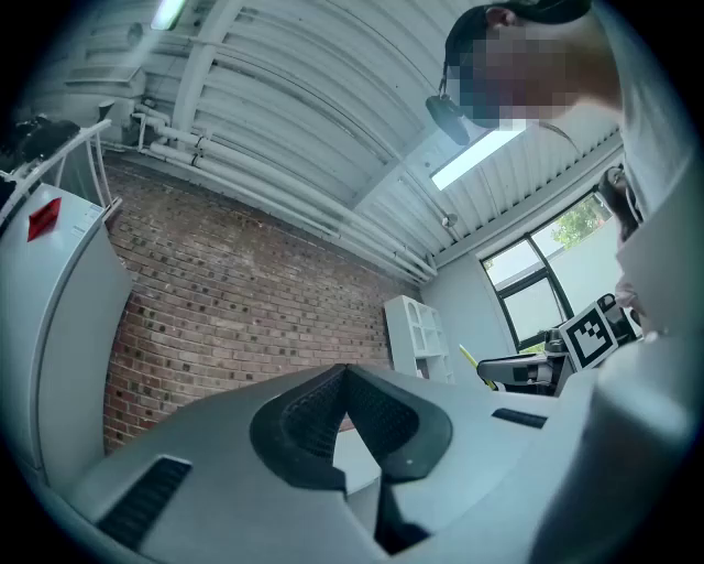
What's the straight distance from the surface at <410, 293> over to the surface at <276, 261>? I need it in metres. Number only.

2.2

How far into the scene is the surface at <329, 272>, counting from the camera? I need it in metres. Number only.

1.7

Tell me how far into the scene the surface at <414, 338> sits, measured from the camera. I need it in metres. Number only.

1.5

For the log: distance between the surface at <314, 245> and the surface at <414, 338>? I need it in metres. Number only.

1.4

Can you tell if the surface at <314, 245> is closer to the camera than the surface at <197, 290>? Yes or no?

no

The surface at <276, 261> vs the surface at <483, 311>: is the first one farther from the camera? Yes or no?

no

